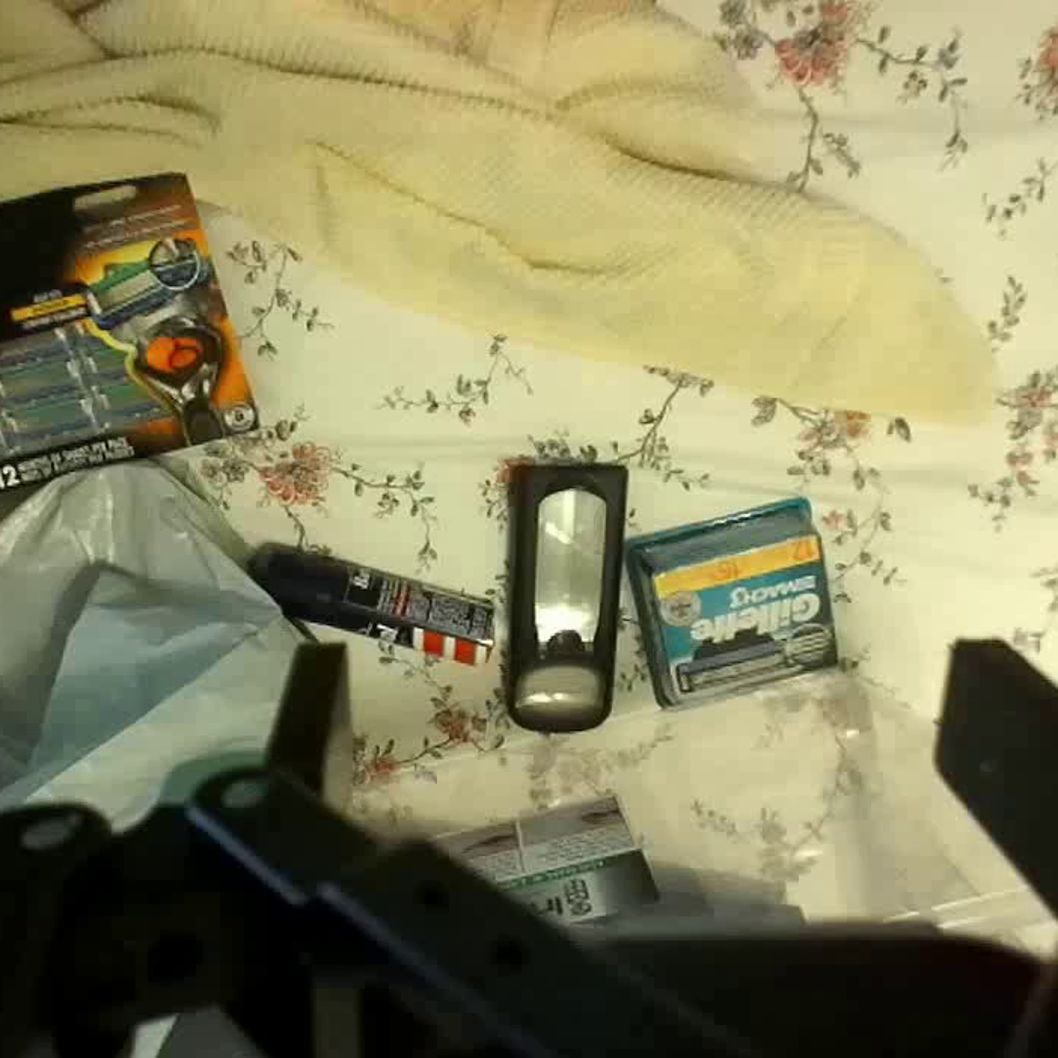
(1) Sliding the Gillette box at pixel [65, 276] straight sideways out of the frame, which way is the shorter trip, left or right?
(a) right
(b) left
Solution: (b)
(2) Suppose the Gillette box at pixel [65, 276] and a cup placed at the exact middle of the image trade positions. Which way does the cup travel, left or right?
(a) left
(b) right
Solution: (a)
